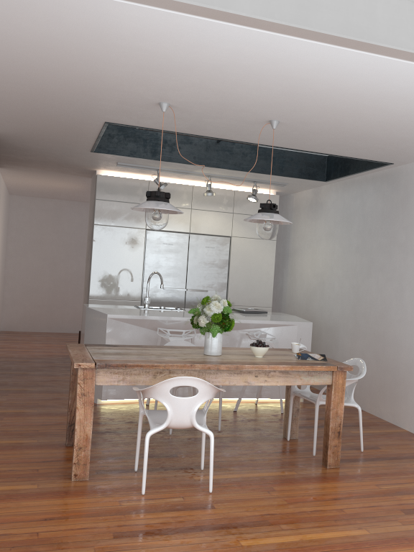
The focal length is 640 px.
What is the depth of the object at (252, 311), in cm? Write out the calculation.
Opposite edges: (233, 310), (267, 311)
Physical size ≈ 38.7 cm
Size in pixels = √((267 − 233)² + (311 − 310)²) = 34 px
Distance from the camera = focal length × physical size / size in pixels = 640 × 38.7 / 34 = 728.5 cm
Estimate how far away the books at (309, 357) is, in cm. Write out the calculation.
Opposite edges: (295, 355), (326, 358)
Physical size ≈ 23.9 cm
Size in pixels = √((326 − 295)² + (358 − 355)²) = 31 px
Distance from the camera = focal length × physical size / size in pixels = 640 × 23.9 / 31 = 493.4 cm
